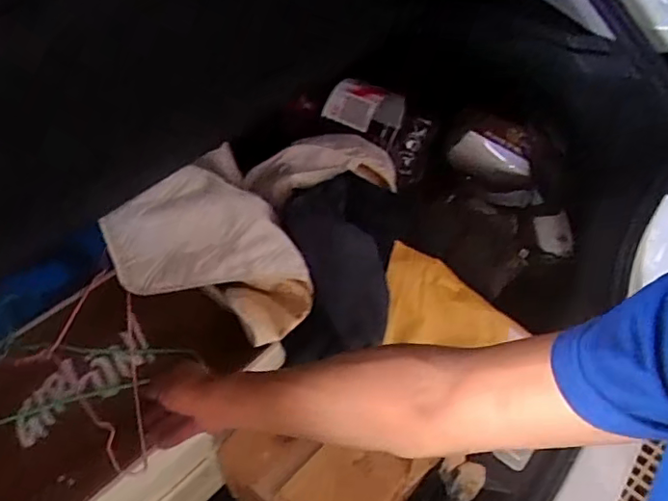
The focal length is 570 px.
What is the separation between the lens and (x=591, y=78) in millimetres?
915

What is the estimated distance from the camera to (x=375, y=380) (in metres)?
0.471

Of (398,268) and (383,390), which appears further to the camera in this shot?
(398,268)

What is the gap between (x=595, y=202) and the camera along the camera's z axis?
1.092 metres

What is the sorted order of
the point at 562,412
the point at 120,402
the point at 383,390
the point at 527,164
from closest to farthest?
the point at 562,412 → the point at 383,390 → the point at 120,402 → the point at 527,164

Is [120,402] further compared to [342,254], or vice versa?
[342,254]

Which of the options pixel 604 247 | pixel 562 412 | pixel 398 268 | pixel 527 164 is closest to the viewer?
pixel 562 412

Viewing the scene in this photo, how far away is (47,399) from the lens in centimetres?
71.1

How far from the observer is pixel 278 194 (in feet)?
2.982

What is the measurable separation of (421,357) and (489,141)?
70.2 cm

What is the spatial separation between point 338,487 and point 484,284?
0.504 m

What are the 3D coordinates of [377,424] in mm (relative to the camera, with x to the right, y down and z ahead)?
(36, 144, 469)

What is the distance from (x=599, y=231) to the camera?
1125 millimetres

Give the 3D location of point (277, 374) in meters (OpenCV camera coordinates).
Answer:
(-0.056, 0.121, 0.557)

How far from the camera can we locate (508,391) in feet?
1.237

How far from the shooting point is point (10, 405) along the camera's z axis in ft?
2.316

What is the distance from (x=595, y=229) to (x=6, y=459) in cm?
107.3

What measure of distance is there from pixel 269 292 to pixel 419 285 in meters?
0.229

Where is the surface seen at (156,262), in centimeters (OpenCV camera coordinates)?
(-24.2, 1.6, 77.5)

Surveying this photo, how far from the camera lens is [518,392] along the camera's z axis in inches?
14.67

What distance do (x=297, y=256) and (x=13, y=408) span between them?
40.1cm

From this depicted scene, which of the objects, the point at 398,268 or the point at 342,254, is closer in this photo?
the point at 342,254

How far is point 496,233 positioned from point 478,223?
48 mm
